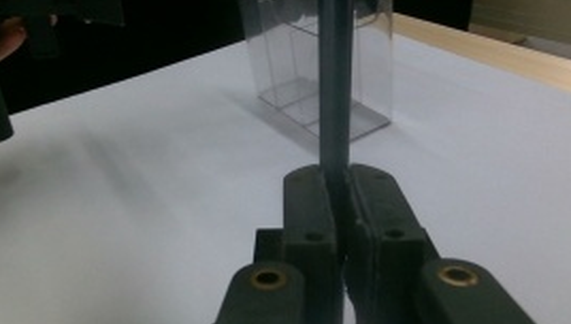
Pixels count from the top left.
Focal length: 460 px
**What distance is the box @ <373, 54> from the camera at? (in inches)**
12.6 inches

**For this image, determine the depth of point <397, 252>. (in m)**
0.073 meters

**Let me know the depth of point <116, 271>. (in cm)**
26.7 centimeters

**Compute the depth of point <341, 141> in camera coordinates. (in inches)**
3.4 inches

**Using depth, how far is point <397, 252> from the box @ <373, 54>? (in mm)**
266 millimeters

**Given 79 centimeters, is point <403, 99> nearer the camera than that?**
yes

